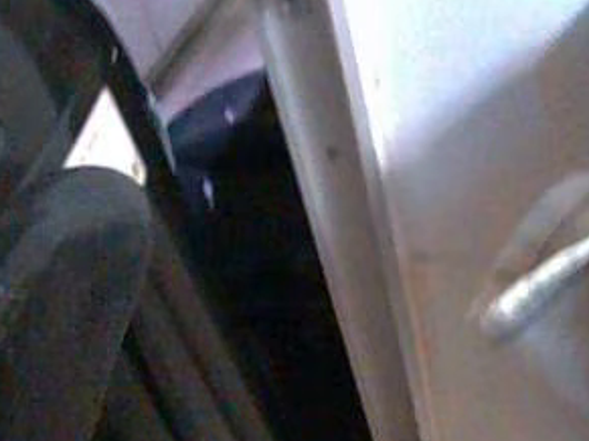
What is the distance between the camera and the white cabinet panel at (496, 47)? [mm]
It's about 374 millimetres away.

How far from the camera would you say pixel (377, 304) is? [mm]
The camera is 554 millimetres from pixel (377, 304).

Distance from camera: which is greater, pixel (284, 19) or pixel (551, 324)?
Pixel (284, 19), I'd say.

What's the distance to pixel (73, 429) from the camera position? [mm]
I'd say 84 millimetres.

